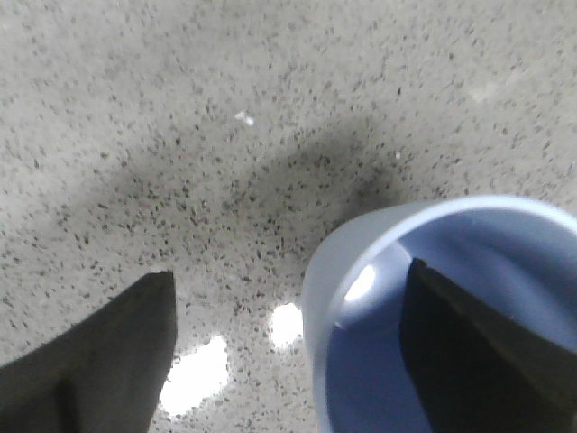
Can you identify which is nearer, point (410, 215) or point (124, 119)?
point (410, 215)

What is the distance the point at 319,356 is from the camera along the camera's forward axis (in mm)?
89

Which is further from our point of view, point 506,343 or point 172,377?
point 172,377

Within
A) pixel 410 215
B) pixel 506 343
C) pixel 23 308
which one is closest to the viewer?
pixel 506 343

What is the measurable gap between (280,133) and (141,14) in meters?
0.078

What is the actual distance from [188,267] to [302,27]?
0.387 feet

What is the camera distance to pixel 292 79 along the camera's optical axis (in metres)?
0.199

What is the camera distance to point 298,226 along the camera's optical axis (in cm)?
19.9

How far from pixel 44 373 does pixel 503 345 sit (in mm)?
74

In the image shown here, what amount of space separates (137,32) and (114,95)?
0.094 ft

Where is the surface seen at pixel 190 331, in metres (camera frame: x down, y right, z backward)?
(0.059, -0.043, -0.194)

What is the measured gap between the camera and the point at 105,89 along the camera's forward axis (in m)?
0.191

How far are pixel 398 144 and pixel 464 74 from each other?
1.79 inches

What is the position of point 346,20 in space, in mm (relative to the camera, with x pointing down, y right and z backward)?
(-80, 26, -201)

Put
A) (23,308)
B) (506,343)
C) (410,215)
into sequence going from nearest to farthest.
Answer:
(506,343) → (410,215) → (23,308)

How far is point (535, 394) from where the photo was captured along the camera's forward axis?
6.7 cm

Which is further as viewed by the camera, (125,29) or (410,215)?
(125,29)

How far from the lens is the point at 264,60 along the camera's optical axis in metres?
0.198

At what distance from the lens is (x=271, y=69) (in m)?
0.198

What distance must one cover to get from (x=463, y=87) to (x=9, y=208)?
20.7 cm

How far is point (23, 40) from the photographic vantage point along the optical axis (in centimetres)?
18.8

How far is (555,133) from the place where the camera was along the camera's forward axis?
0.690 ft

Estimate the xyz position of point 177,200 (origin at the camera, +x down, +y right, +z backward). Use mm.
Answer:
(2, -49, -194)
